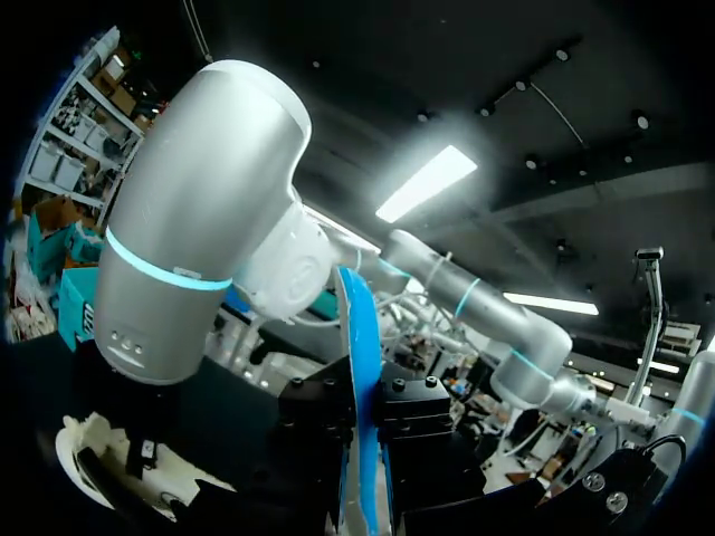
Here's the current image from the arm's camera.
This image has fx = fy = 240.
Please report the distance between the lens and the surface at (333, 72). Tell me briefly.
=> Looks like 183 cm.
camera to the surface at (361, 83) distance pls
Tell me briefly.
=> 185 cm or so.
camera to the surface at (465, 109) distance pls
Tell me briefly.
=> 157 cm.
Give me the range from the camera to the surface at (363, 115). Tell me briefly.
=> Estimated at 229 cm.
